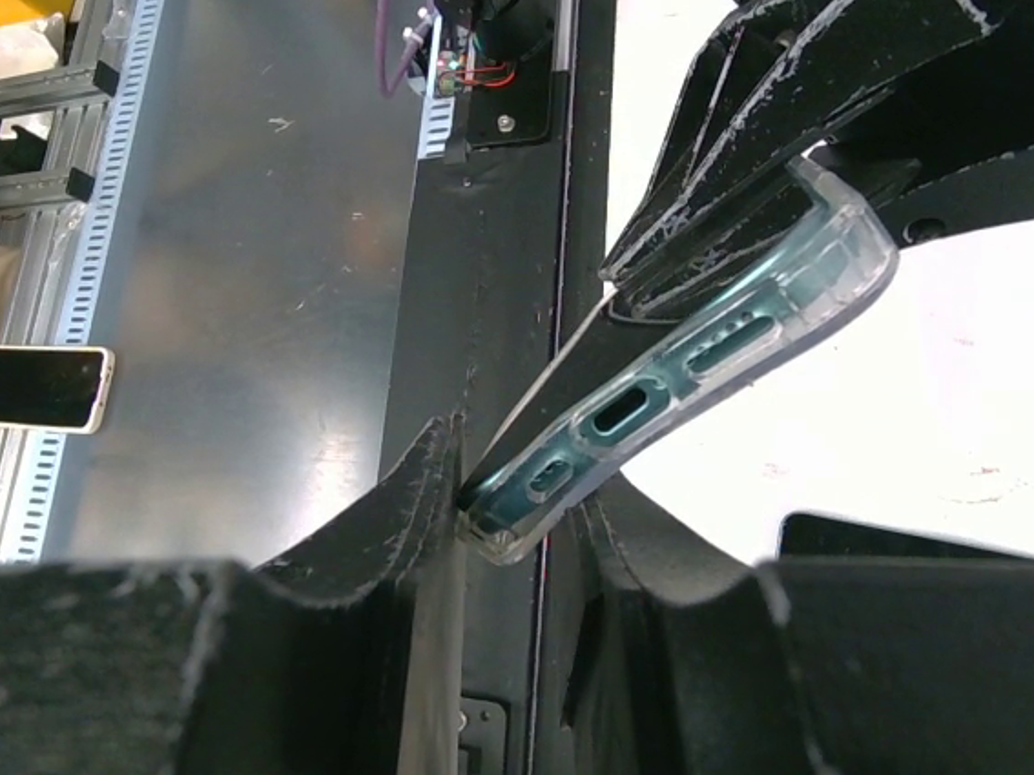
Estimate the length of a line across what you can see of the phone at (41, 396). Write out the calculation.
Real span ≈ 7.5 cm
Edges: (39, 426), (46, 346)
Apparent span = √((46 - 39)² + (426 - 346)²) = 80 px
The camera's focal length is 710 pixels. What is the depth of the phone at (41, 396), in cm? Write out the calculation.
Distance from the camera = focal length · real span / apparent span = 710 · 7.5 / 80 = 66.6 cm
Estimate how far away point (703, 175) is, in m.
0.187
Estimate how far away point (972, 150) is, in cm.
15.3
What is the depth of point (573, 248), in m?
0.524
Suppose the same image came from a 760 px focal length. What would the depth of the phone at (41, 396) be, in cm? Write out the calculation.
Distance from the camera = focal length · real span / apparent span = 760 · 7.5 / 80 = 71.2 cm
